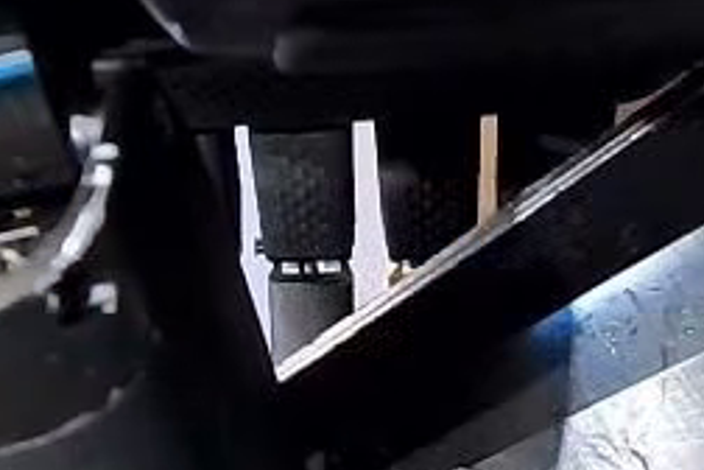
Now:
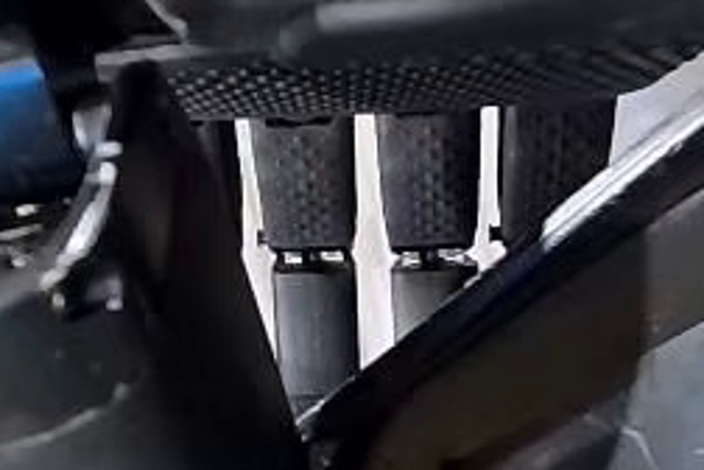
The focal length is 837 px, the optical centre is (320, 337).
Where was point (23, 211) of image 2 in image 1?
moved
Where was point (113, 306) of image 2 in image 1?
on the gripper
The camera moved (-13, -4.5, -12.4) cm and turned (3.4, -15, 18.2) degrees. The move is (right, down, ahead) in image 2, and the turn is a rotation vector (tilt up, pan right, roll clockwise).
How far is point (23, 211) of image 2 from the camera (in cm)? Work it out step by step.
Same point in image 1: it moved, so can't triangulate
Depth by eye ≈ 5.7 cm
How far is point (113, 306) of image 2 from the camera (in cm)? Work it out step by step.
Same point in image 1: it moves with the camera, so can't triangulate
Depth by eye ≈ 5.5 cm
